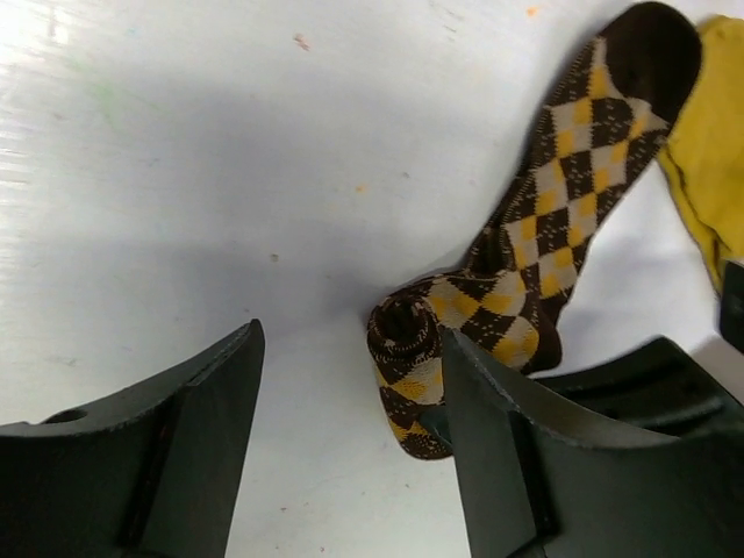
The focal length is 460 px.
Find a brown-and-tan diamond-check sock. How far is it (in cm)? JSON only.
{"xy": [606, 121], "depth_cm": 21.6}
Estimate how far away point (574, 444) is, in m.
0.055
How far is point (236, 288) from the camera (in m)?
0.171
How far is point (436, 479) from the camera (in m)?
0.270
